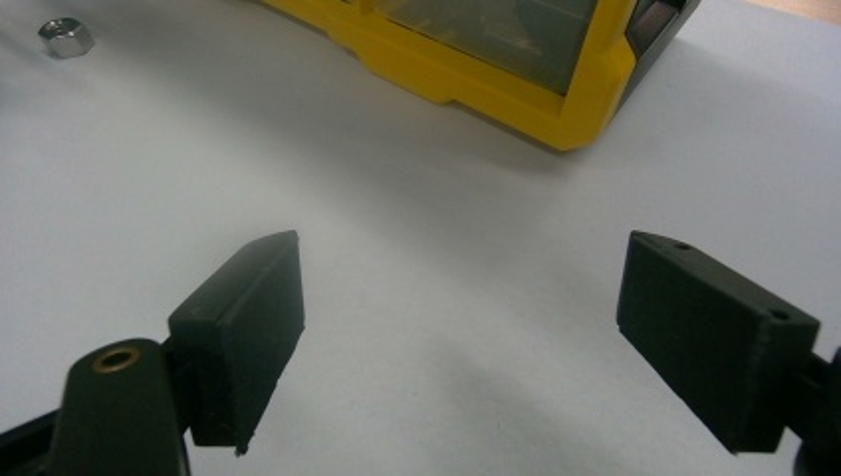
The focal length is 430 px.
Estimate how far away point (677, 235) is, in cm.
18.0
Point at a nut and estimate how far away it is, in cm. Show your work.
Position in the image: (64, 36)
Edges: (46, 49), (84, 28)
Apparent size = sqrt((84 - 46)**2 + (49 - 28)**2) = 43 px
Real size ~ 2.3 cm
Distance from the camera = focal length * real size / apparent size = 430 * 2.3 / 43 = 23.0 cm
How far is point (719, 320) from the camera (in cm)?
7.1
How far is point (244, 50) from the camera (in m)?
0.25
